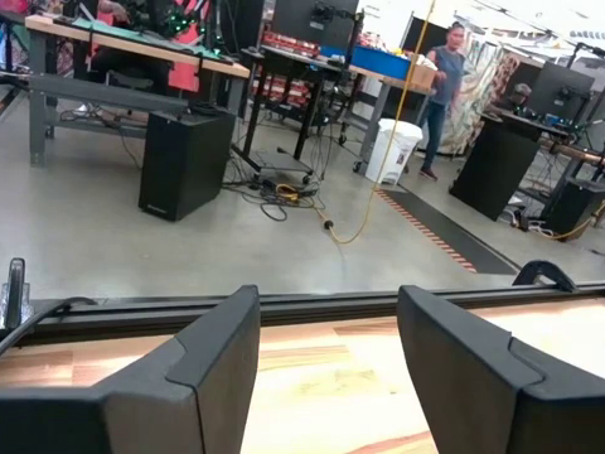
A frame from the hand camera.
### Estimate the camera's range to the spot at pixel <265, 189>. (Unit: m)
~3.16 meters

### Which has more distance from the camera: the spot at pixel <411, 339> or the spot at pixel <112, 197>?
The spot at pixel <112, 197>

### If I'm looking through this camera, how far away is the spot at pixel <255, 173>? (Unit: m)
~3.27 meters

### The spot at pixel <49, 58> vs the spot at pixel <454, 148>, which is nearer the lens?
The spot at pixel <49, 58>

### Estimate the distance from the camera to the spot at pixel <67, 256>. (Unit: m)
~1.76 meters

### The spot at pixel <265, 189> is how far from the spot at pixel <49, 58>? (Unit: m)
~1.60 meters

